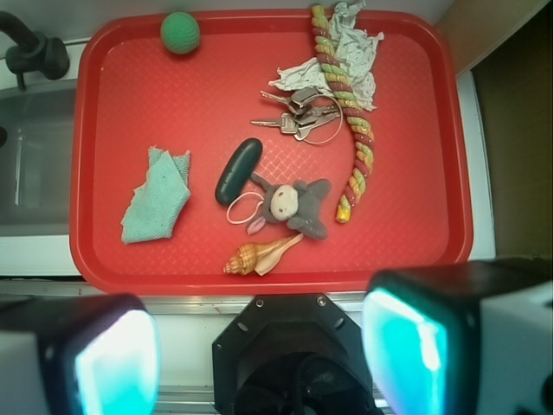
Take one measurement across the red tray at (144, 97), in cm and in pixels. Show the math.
Actual size ≈ 42.7 cm
Opposite edges: (73, 156), (463, 147)
Size in pixels = sqrt((463 - 73)^2 + (156 - 147)^2) = 390 px
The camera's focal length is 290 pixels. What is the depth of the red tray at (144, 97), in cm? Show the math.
Distance from the camera = focal length * actual size / size in pixels = 290 * 42.7 / 390 = 31.8 cm
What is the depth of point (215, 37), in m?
0.33
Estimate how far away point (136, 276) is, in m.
0.30
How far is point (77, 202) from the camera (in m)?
0.29
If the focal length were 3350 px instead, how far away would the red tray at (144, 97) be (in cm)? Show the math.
Distance from the camera = focal length * actual size / size in pixels = 3350 * 42.7 / 390 = 366.8 cm
